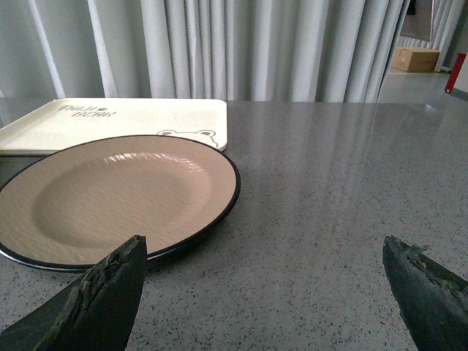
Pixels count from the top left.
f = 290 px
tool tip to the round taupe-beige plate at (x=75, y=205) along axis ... 16.6 cm.
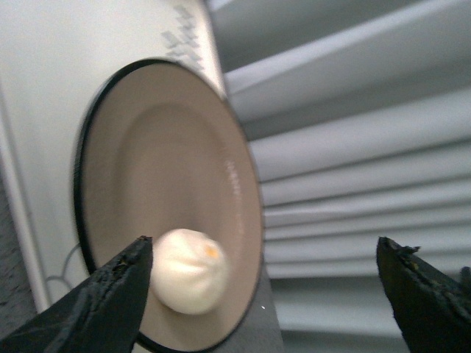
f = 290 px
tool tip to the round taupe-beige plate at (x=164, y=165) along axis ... 15.3 cm.
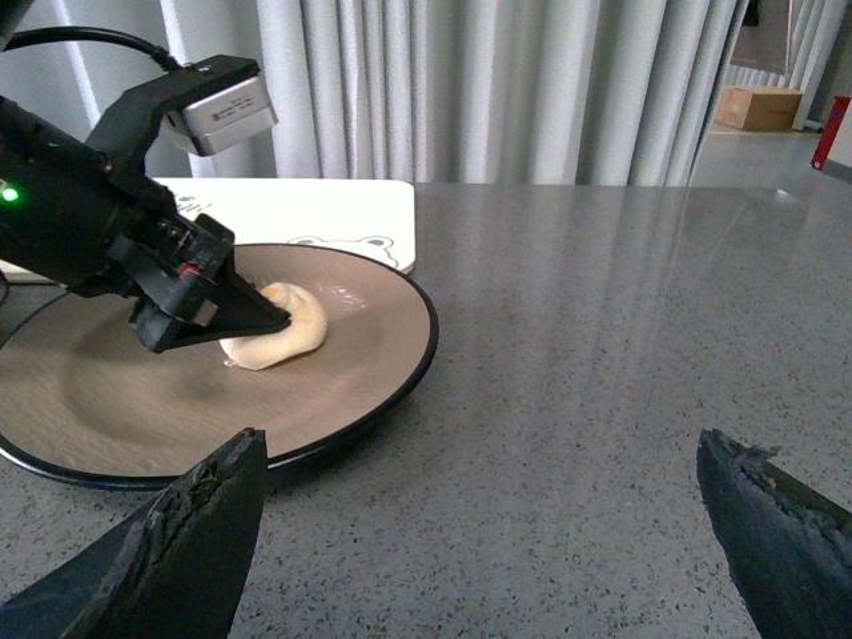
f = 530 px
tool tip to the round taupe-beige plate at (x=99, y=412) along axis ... 12.5 cm.
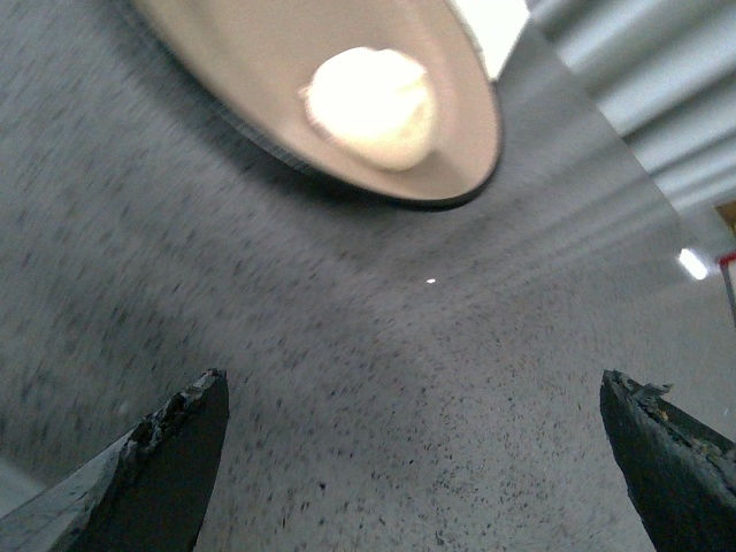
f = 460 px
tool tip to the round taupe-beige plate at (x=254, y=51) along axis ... 16.9 cm.
